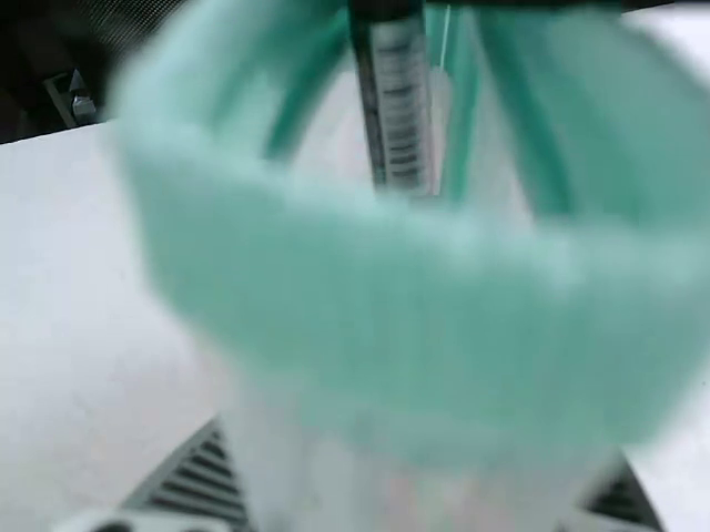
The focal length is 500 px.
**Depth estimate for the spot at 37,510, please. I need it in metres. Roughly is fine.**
0.22m.

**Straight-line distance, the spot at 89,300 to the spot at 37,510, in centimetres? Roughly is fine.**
12cm.

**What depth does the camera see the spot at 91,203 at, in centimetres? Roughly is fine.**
36cm.

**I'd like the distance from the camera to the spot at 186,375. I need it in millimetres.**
263mm.

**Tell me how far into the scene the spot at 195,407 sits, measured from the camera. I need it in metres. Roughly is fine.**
0.25m.

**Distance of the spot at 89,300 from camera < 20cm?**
No.

